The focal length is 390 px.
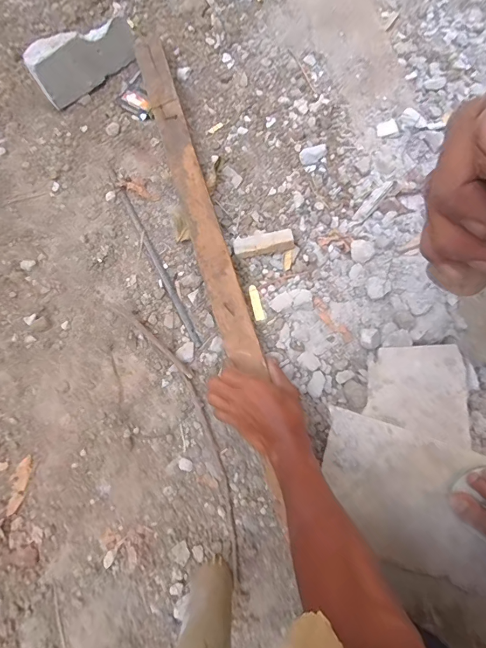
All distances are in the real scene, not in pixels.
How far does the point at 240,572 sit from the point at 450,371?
42.5 centimetres

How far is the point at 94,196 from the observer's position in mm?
702

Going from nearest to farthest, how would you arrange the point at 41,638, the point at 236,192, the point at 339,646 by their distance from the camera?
the point at 339,646 → the point at 41,638 → the point at 236,192

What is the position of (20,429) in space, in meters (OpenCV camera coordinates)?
(-0.342, 0.162, 0.594)

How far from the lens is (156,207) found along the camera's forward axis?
696 millimetres

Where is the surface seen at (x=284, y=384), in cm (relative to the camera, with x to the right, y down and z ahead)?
(5.9, 8.5, 54.8)

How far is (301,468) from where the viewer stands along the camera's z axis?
1.469ft

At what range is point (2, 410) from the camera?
0.60m

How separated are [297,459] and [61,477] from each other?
362 mm

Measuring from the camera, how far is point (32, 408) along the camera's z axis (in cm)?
60.1

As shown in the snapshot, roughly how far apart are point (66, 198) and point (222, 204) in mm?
282

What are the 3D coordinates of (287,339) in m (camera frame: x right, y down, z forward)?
(0.072, 0.024, 0.616)

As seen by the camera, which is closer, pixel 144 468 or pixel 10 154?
pixel 144 468

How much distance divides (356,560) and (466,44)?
98.5cm

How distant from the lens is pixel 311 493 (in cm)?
41.9

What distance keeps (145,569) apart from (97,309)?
1.309 ft

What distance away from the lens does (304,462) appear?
0.46 m

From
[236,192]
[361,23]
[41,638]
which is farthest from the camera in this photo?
[361,23]

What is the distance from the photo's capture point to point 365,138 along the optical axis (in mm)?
713

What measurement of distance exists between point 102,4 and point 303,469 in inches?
40.11

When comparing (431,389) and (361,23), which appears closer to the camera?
(431,389)

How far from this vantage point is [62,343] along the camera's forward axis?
2.072ft

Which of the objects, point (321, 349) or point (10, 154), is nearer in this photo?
point (321, 349)
